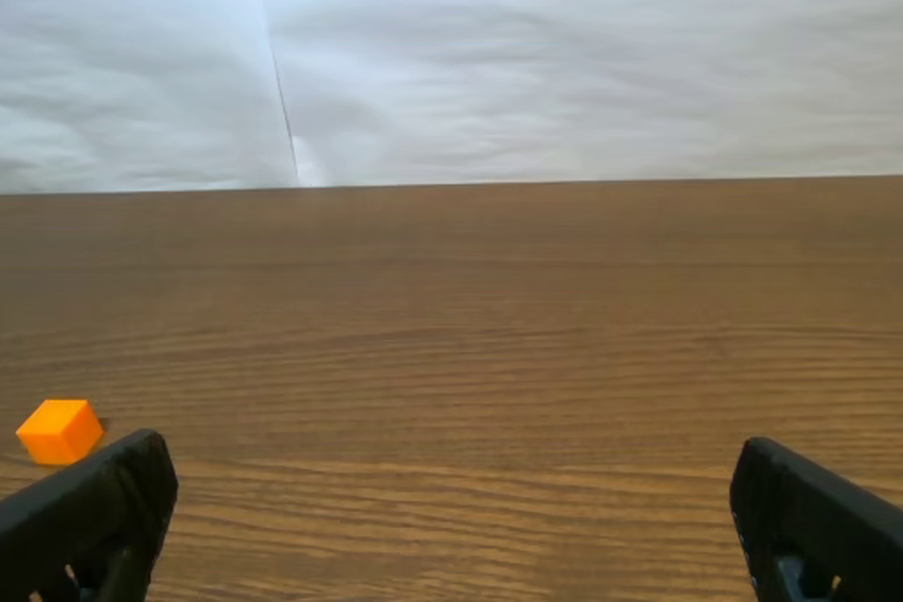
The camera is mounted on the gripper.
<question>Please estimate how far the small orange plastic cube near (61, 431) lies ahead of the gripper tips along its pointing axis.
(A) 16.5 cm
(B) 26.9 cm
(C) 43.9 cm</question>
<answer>A</answer>
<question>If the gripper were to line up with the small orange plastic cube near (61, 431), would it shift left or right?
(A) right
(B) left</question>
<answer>B</answer>
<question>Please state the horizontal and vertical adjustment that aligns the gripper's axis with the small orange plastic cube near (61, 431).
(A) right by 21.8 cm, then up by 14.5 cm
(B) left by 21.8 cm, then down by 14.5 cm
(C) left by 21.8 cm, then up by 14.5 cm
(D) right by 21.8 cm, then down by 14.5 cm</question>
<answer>B</answer>
